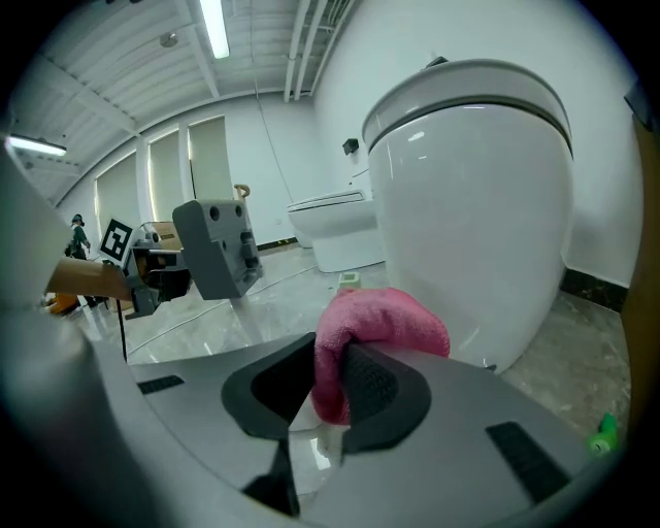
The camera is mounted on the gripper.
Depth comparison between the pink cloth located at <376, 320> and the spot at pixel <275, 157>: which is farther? spot at pixel <275, 157>
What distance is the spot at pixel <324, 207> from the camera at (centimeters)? 78
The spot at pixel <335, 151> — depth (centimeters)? 182
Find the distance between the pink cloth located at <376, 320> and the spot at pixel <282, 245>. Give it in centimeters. 258
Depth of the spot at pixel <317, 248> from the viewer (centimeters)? 96
